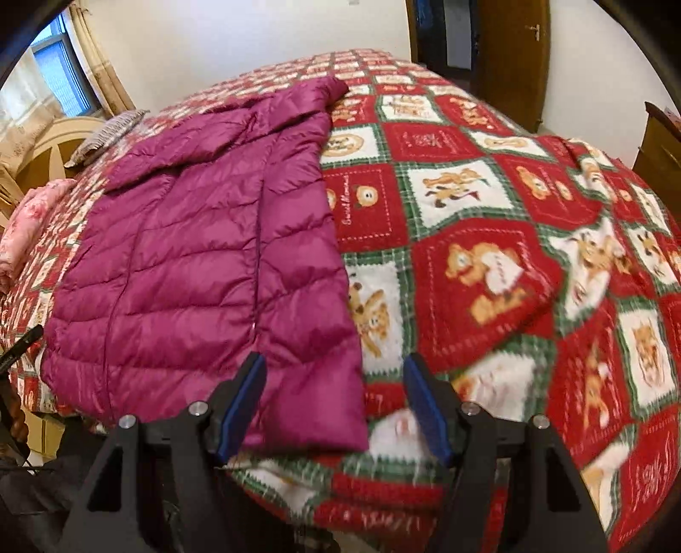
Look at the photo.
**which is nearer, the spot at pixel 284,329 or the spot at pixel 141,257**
The spot at pixel 284,329.

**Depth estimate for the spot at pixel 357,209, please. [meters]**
0.187 m.

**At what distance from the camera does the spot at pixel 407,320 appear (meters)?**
0.140 m.

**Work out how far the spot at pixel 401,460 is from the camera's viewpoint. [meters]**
0.092 m.

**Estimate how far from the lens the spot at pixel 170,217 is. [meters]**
0.204 m.

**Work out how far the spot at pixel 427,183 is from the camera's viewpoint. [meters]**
0.183 m.

